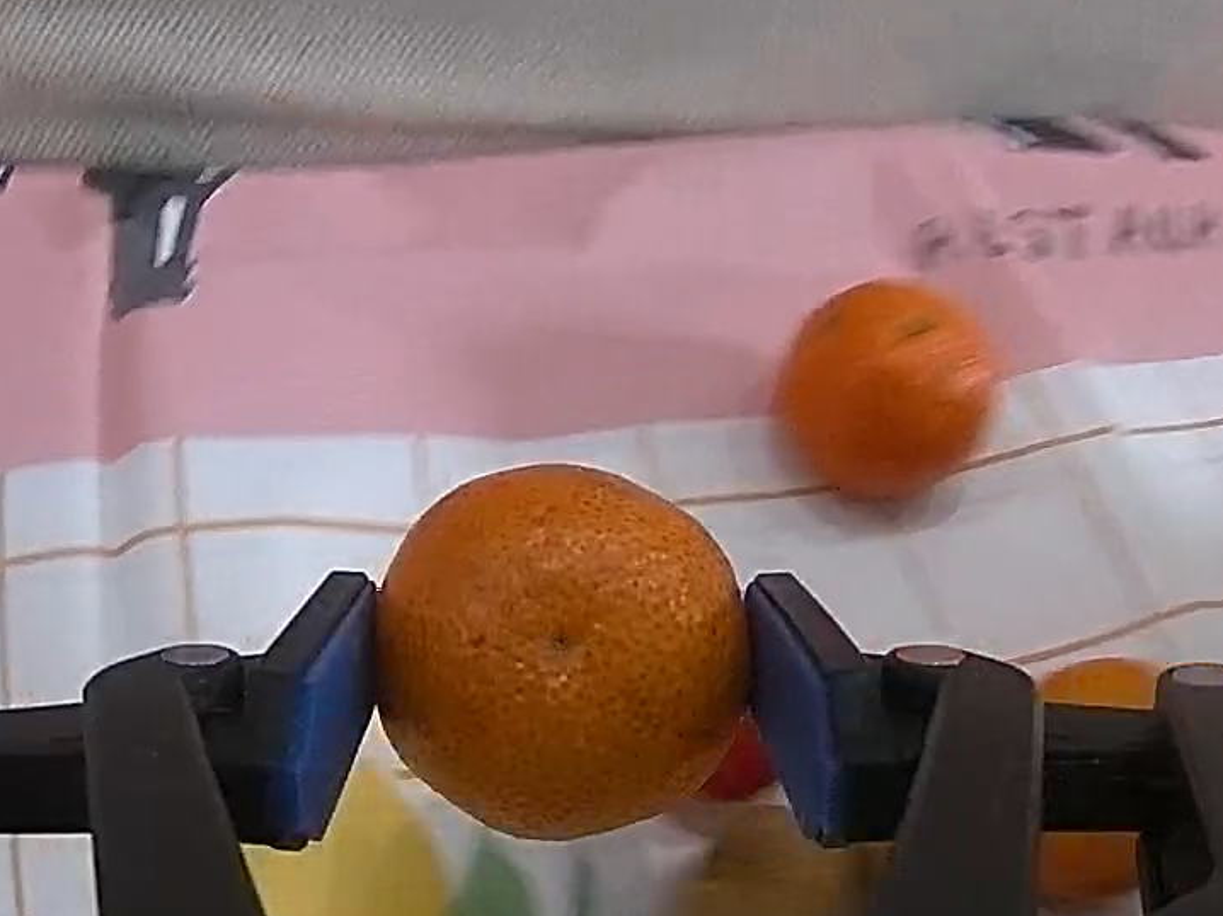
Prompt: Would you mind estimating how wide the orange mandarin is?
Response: It measures about 0.039 metres.

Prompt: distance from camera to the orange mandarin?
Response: The depth is 0.122 metres.

